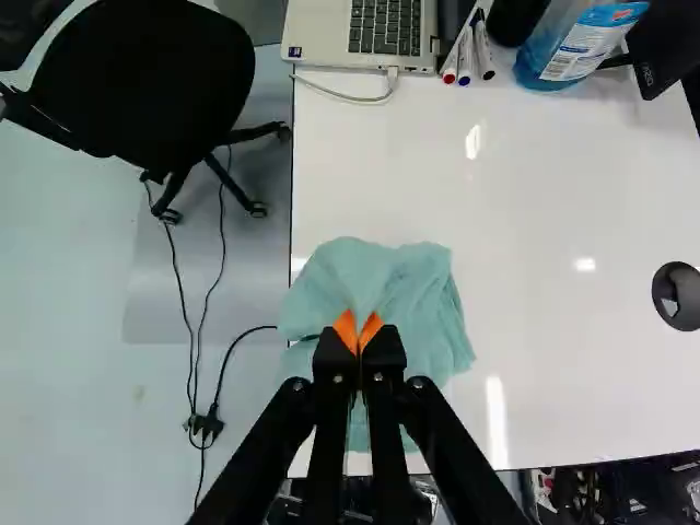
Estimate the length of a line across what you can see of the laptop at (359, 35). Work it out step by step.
True size ≈ 22.2 cm
Opposite edges: (284, 34), (437, 37)
Size in pixels = √((437 − 284)² + (37 − 34)²) = 153 px
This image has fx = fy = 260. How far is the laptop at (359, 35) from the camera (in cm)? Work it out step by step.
Depth = focal length × true size ÷ size in pixels = 260 × 22.2 ÷ 153 = 37.7 cm
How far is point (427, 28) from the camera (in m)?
0.38
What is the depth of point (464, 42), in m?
0.38
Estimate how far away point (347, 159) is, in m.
0.36
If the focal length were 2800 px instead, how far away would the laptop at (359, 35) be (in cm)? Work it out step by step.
Depth = focal length × true size ÷ size in pixels = 2800 × 22.2 ÷ 153 = 406.3 cm
